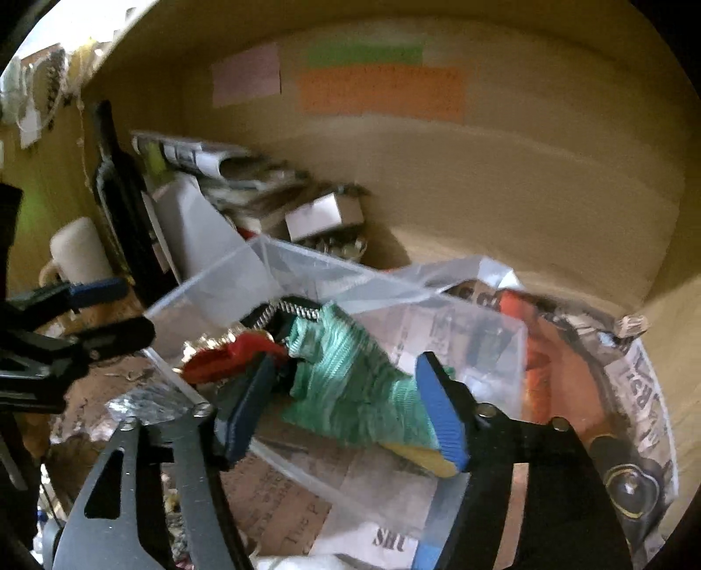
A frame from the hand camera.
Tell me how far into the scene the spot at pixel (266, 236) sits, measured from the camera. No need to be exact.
Around 26cm

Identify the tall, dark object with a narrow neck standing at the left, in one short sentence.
It is a dark bottle.

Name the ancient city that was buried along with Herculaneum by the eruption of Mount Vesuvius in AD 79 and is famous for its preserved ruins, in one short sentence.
The city was Pompeii.

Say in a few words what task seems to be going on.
Handling items in a plastic bin

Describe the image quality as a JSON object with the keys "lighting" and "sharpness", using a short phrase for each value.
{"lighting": "dim and warm indoor light", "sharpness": "somewhat soft and grainy"}

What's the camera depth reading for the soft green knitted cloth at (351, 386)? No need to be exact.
Around 14cm

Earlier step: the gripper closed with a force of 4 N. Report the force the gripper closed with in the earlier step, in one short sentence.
The gripper closed with a force of 4 N.

